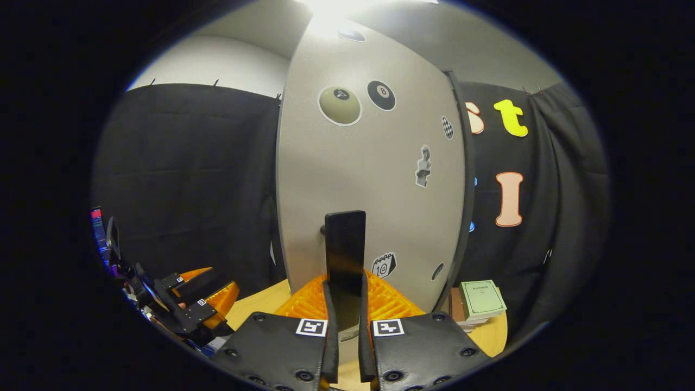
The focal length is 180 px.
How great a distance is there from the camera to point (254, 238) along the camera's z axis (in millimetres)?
722

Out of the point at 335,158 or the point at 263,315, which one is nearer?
the point at 263,315

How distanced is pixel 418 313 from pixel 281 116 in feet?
0.621

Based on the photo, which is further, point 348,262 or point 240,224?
point 240,224

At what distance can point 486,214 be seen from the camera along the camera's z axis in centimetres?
66.0

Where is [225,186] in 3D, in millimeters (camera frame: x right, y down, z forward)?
(-534, -65, 612)

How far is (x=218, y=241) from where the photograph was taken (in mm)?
611

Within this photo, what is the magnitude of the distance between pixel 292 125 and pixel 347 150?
58 mm

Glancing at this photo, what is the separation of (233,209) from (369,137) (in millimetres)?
725

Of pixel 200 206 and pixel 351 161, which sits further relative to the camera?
pixel 200 206

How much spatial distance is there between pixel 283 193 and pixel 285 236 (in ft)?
0.126

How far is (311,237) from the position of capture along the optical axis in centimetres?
14.3

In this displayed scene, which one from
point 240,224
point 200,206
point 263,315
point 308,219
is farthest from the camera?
point 240,224

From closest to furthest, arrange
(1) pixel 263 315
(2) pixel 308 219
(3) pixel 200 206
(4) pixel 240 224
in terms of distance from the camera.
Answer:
(1) pixel 263 315 → (2) pixel 308 219 → (3) pixel 200 206 → (4) pixel 240 224

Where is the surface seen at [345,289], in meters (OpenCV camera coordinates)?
(-0.003, 0.087, 0.131)

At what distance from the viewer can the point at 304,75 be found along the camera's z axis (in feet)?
0.409

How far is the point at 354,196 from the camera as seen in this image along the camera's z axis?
168mm

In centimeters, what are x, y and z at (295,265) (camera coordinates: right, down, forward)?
(-4.5, 6.3, 13.2)

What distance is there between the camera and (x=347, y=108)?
15.7cm

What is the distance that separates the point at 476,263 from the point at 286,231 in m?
0.982

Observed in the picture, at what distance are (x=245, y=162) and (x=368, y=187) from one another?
0.692 meters

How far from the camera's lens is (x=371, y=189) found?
180 millimetres

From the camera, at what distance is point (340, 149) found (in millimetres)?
155
